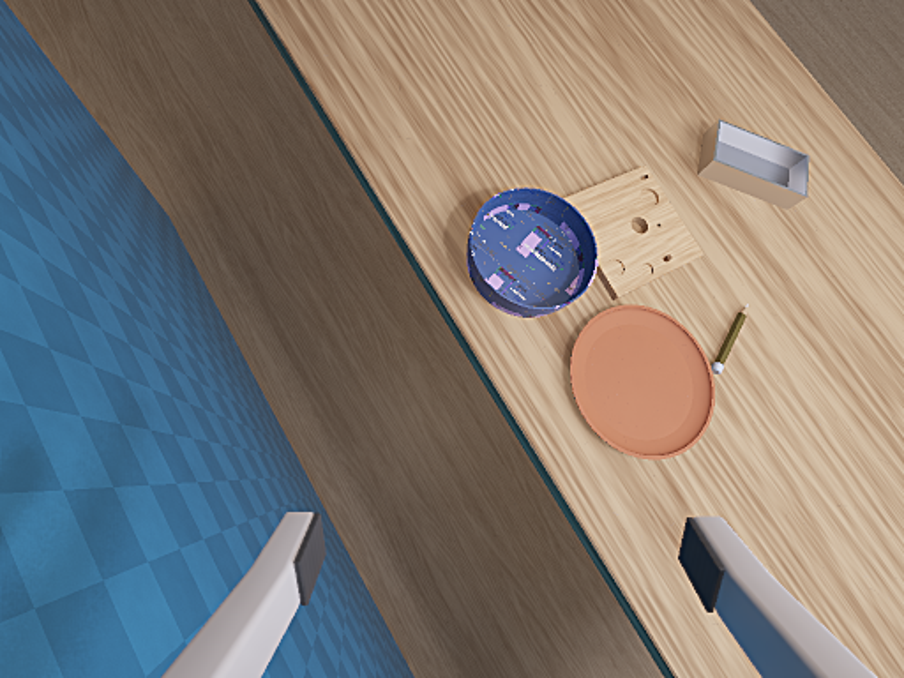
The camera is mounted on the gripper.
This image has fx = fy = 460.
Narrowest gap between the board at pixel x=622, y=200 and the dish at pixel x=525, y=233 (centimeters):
0.7 cm
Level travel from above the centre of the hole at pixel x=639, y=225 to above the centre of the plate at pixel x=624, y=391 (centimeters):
17.7 cm
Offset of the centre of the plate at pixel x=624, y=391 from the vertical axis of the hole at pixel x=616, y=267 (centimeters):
12.3 cm
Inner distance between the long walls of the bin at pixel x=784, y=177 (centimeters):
5.9 cm
